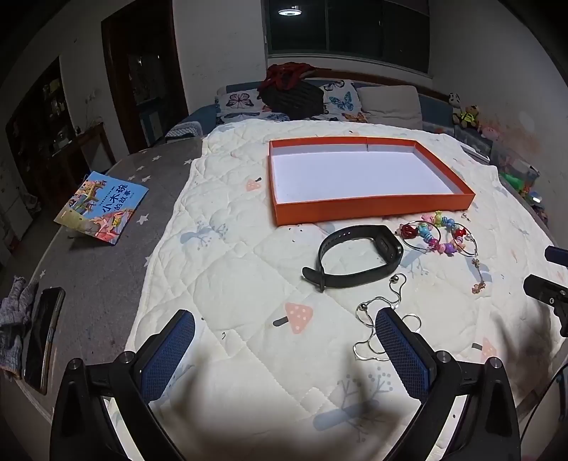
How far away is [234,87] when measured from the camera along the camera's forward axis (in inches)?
58.06

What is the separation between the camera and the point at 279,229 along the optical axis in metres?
0.238

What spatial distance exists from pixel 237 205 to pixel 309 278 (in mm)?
141

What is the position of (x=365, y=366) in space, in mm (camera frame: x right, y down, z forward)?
(58, 87, 132)

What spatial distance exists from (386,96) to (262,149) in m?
1.770

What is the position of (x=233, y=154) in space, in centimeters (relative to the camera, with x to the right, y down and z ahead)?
(-9.6, -17.3, 37.7)

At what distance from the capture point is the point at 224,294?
181 mm

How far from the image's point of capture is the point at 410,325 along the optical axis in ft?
0.487

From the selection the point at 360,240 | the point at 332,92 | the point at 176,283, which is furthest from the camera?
the point at 332,92

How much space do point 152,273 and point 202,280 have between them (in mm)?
60

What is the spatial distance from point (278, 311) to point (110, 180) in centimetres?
38.8

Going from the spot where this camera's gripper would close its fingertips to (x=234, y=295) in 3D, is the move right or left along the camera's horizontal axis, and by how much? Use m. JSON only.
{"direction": "left", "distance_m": 0.042}

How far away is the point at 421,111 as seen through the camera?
1503 millimetres

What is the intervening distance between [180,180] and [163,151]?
0.234 m

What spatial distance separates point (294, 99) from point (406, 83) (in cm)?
142.2

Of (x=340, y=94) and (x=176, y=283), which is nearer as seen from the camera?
(x=176, y=283)

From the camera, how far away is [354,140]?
352 millimetres

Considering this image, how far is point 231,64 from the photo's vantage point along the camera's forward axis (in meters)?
1.386

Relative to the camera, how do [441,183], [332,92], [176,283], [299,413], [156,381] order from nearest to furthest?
[156,381], [299,413], [176,283], [441,183], [332,92]

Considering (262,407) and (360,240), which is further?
(360,240)

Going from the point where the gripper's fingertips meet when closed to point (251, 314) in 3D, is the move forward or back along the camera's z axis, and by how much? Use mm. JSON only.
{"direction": "forward", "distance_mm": 38}

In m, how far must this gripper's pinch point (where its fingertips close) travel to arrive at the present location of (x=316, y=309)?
0.049

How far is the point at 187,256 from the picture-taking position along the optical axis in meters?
0.210

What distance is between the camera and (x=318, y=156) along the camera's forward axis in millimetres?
352

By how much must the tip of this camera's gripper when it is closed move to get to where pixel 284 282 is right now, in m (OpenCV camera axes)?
(0.001, -0.003, 0.059)

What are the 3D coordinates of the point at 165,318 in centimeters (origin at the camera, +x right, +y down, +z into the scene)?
(-10.3, 6.3, 16.3)
